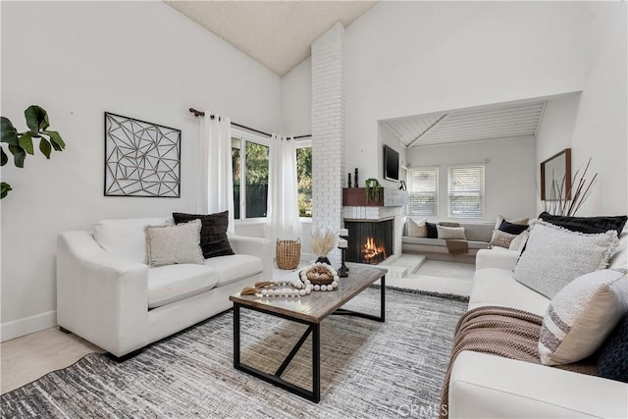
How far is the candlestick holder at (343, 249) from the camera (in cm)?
227.0
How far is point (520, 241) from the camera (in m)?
2.973
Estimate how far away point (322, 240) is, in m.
2.230
